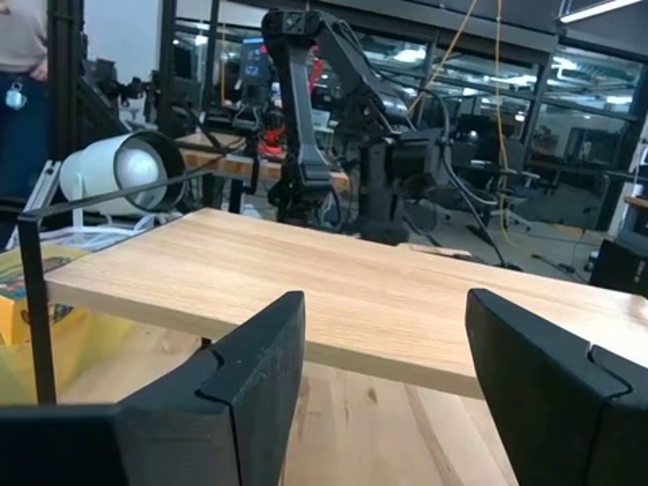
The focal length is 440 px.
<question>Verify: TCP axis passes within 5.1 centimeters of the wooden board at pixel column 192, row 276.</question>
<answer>No.</answer>
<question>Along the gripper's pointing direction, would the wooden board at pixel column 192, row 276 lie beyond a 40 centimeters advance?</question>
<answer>No.</answer>
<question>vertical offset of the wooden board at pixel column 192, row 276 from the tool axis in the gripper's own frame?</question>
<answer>5.8 centimeters down.</answer>
